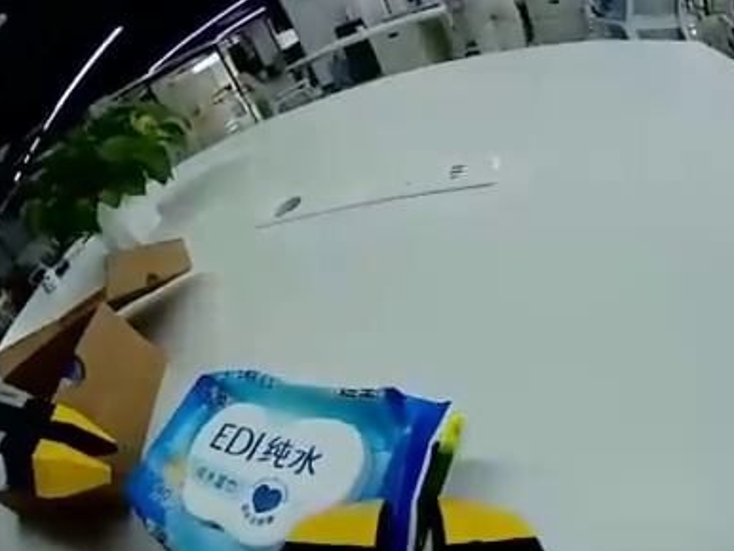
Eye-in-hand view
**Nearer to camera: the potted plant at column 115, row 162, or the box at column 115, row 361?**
The box.

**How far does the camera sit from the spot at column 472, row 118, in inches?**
18.8 in.

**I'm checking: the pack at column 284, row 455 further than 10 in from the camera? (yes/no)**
No.

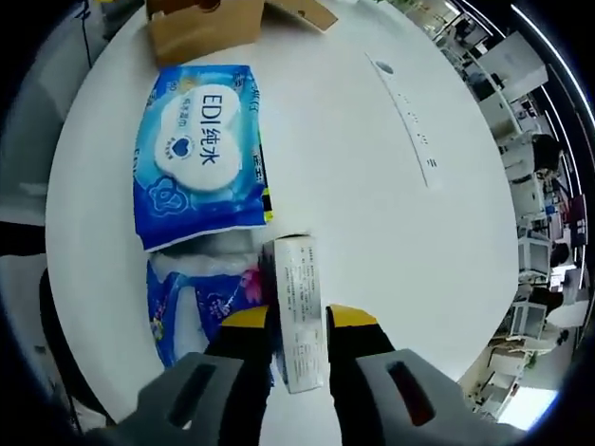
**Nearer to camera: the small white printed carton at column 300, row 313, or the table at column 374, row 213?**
The small white printed carton.

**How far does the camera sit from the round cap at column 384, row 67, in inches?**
10.8 in.

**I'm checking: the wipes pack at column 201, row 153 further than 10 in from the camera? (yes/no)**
No.

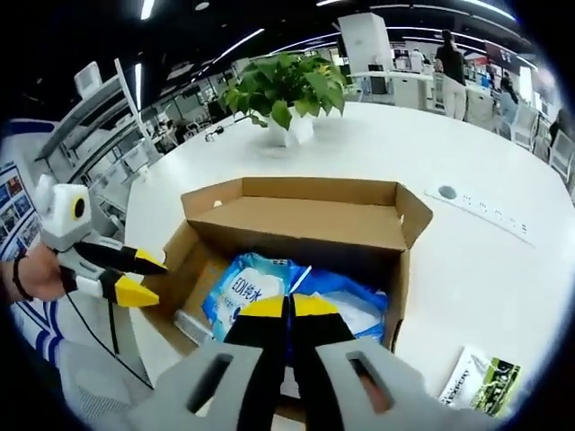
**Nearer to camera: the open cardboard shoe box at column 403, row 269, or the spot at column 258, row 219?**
The open cardboard shoe box at column 403, row 269.

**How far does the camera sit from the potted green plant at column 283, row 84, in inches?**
15.5 in.

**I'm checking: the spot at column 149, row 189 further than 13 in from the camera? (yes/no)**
Yes.

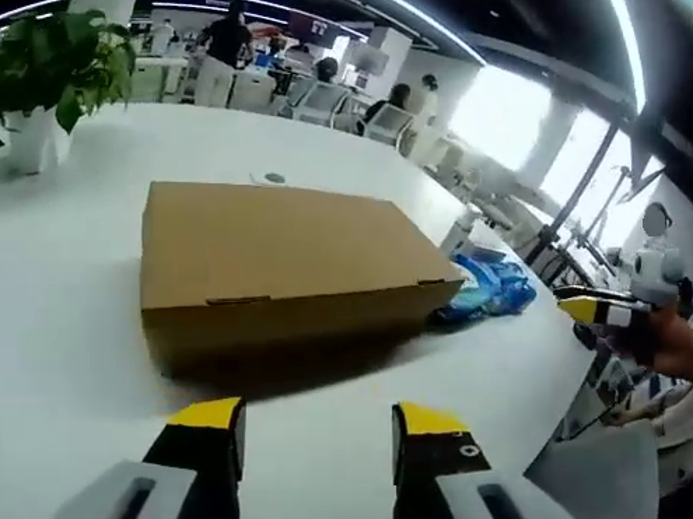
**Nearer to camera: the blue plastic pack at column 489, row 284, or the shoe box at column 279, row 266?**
The shoe box.

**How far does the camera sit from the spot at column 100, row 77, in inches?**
11.0 in.

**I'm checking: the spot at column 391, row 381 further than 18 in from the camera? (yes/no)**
No.

